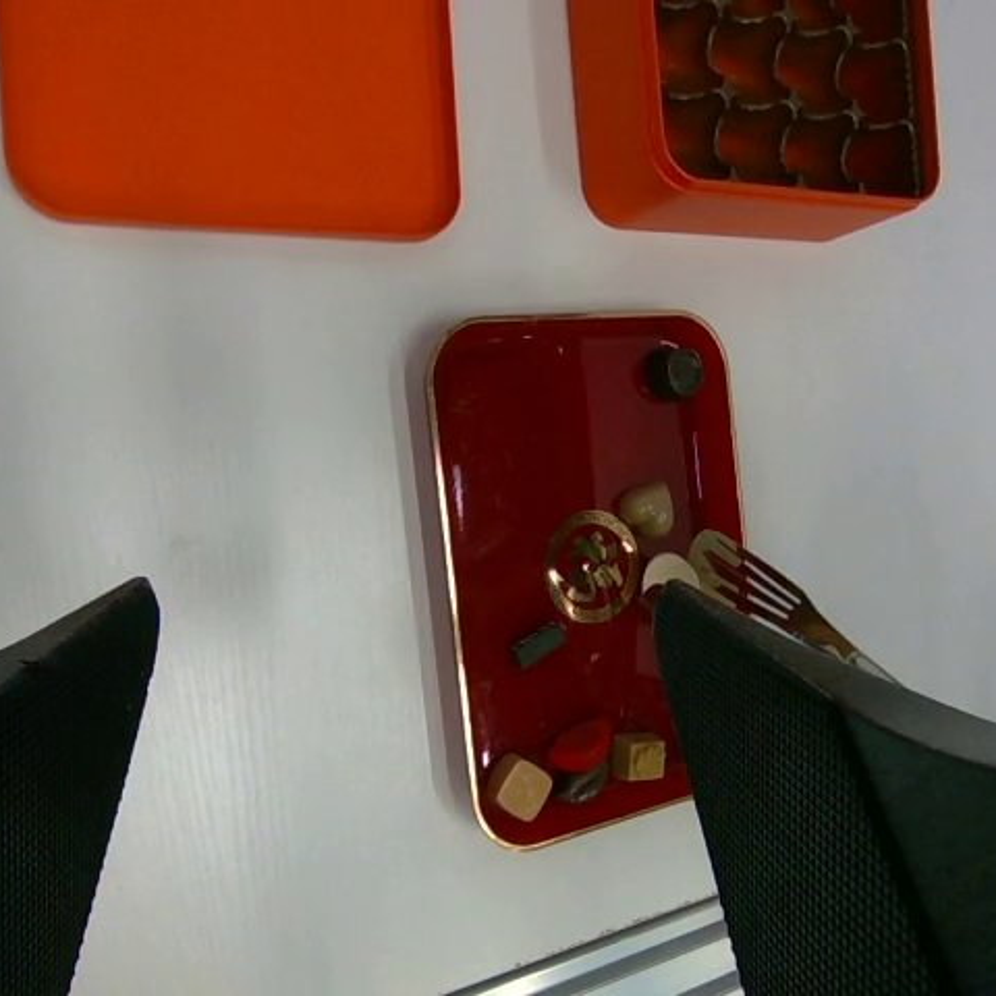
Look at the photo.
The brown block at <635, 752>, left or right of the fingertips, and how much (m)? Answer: right 0.106
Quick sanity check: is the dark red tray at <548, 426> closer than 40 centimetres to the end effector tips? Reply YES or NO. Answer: YES
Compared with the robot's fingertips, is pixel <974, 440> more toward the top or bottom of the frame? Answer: top
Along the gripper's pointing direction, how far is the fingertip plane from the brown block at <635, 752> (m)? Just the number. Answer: 0.075
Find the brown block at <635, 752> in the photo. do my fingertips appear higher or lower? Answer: higher
